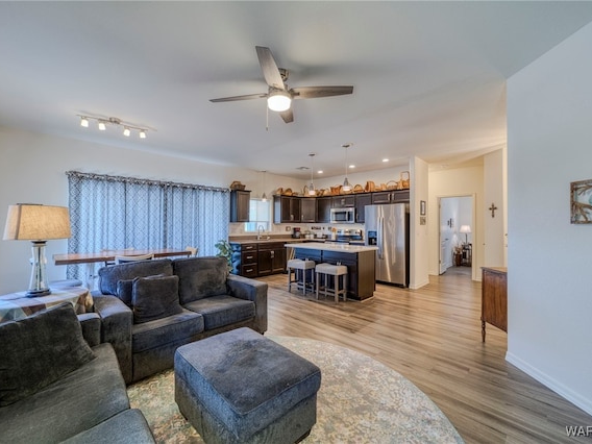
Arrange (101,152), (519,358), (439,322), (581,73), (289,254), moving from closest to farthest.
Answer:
(581,73)
(519,358)
(439,322)
(101,152)
(289,254)

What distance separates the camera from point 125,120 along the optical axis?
11.4 ft

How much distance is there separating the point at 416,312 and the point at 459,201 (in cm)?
642

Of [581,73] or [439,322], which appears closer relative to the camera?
[581,73]

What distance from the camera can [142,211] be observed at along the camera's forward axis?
16.1 ft

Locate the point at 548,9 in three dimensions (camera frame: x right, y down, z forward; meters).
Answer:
(1.68, -1.41, 1.76)

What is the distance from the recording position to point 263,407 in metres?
1.32

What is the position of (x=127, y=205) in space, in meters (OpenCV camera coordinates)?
(-3.12, -0.30, 4.73)

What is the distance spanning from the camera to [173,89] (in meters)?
2.69

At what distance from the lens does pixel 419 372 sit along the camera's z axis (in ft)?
7.75

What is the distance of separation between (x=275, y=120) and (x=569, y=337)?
11.8 feet

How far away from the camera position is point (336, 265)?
15.5 ft

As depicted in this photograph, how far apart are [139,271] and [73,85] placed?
2.00 metres

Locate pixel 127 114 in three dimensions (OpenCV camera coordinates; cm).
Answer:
(-217, -139, 329)

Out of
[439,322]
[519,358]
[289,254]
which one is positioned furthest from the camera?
[289,254]

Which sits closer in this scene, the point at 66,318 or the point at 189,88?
the point at 66,318

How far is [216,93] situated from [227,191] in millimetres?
3682

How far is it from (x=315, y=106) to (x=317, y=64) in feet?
2.74

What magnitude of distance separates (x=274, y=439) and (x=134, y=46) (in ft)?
9.46

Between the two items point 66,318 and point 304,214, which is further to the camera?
point 304,214

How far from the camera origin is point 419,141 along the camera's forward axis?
4.40m

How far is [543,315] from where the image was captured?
2249 millimetres

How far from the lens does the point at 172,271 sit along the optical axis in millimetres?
2900
